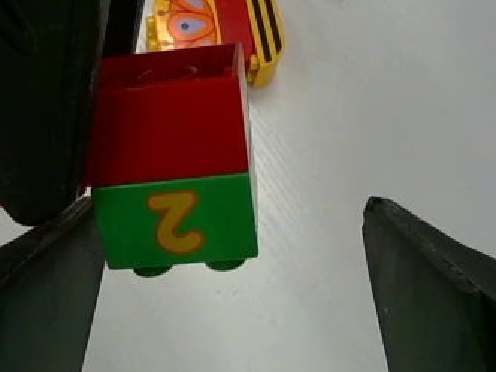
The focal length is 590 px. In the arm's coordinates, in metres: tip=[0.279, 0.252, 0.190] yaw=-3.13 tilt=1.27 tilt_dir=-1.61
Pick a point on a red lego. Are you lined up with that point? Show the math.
Red lego: pixel (169, 121)
Going straight down, the gripper lands at: (232, 209)
Offset right in the image ≈ -0.017 m
Offset up in the image ≈ 0.003 m
Image right, in the arm's axes = (cos(yaw), sin(yaw)) = (cos(-3.13), sin(-3.13)) = (-1.000, -0.012)
Image up, in the arm's axes = (-sin(yaw), cos(yaw)) = (0.012, -1.000)
Move = offset right · image right + offset up · image up = -0.017 · (-1.000, -0.012) + 0.003 · (0.012, -1.000) = (0.017, -0.003) m
Target = tip + move = (0.279, 0.252) + (0.017, -0.003) = (0.296, 0.249) m
Length of the move = √(0.017² + (-0.003)²) = 0.017 m
Lined up (within 0.02 m)? 0.017 < 0.02, so yes
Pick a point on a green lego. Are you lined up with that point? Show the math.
Green lego: pixel (156, 226)
Going straight down, the gripper lands at: (232, 209)
Offset right in the image ≈ -0.019 m
Offset up in the image ≈ -0.013 m
Image right, in the arm's axes = (cos(yaw), sin(yaw)) = (cos(-3.13), sin(-3.13)) = (-1.000, -0.012)
Image up, in the arm's axes = (-sin(yaw), cos(yaw)) = (0.012, -1.000)
Move = offset right · image right + offset up · image up = -0.019 · (-1.000, -0.012) + (-0.013) · (0.012, -1.000) = (0.019, 0.013) m
Target = tip + move = (0.279, 0.252) + (0.019, 0.013) = (0.298, 0.265) m
Length of the move = √(0.019² + 0.013²) = 0.023 m
Lined up (within 0.02 m)? 0.023 ≥ 0.02, so no
